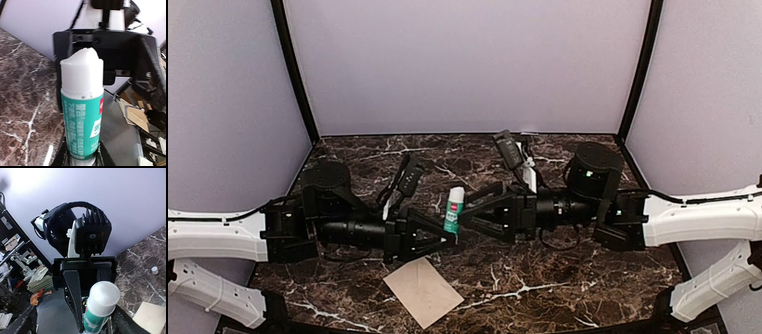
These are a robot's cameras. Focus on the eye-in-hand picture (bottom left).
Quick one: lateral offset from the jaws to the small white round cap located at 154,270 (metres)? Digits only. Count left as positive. -0.308
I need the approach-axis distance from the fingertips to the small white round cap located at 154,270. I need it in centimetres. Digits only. 25.0
